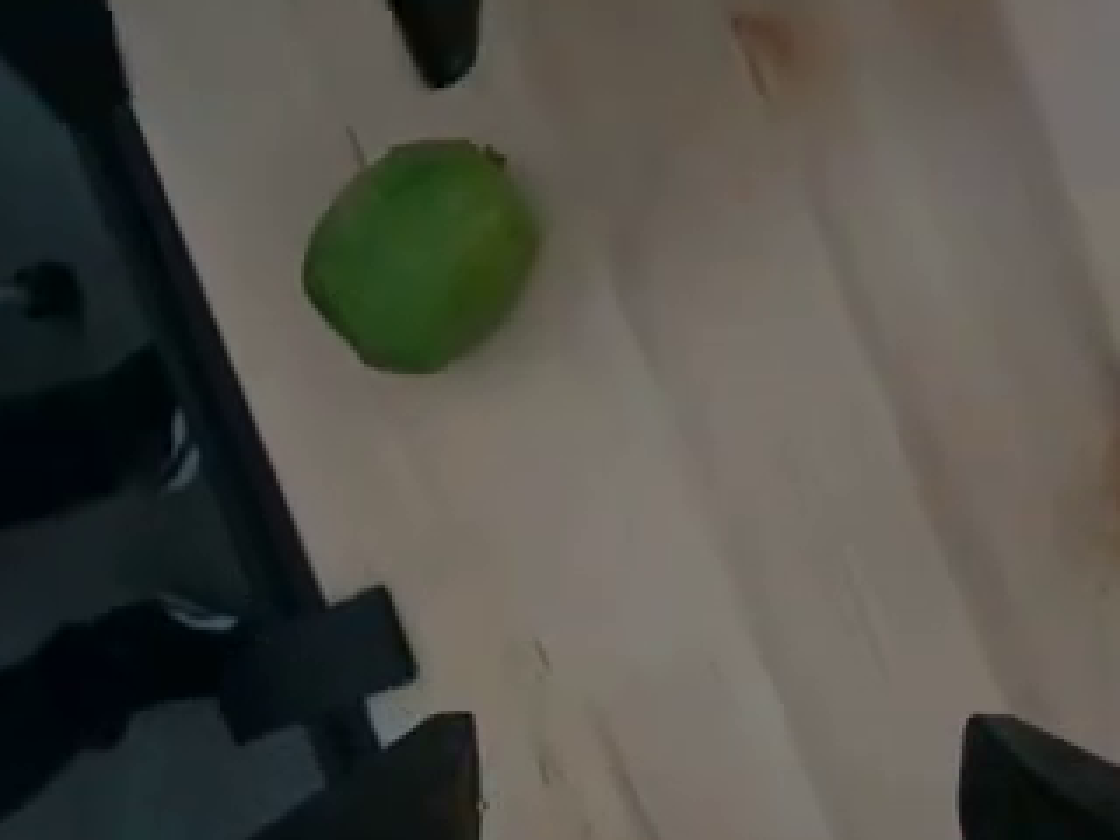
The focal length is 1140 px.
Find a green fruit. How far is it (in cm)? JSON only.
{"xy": [421, 253], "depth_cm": 23.5}
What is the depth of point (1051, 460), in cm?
23.3
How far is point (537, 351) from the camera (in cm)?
26.6
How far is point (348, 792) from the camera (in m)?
0.086
